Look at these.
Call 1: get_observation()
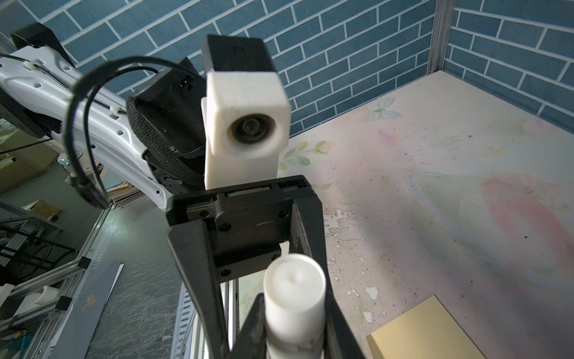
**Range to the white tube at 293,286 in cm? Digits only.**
7.2

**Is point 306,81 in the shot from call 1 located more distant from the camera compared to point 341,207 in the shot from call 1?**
yes

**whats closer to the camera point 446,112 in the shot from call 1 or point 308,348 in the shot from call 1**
point 308,348 in the shot from call 1

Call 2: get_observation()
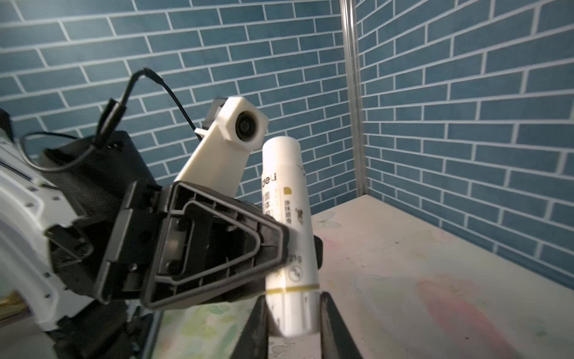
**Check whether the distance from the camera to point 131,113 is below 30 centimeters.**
no

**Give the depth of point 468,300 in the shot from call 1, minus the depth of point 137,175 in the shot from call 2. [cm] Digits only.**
11.7

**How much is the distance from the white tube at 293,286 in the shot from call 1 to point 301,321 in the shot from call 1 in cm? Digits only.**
1.0

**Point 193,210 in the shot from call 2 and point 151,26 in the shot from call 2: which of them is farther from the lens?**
point 151,26 in the shot from call 2

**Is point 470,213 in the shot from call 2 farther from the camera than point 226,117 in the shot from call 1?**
yes

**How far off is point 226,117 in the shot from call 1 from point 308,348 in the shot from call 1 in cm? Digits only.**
8.8

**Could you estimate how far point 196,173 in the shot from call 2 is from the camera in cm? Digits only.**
15.4

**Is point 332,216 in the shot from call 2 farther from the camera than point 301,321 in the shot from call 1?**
yes

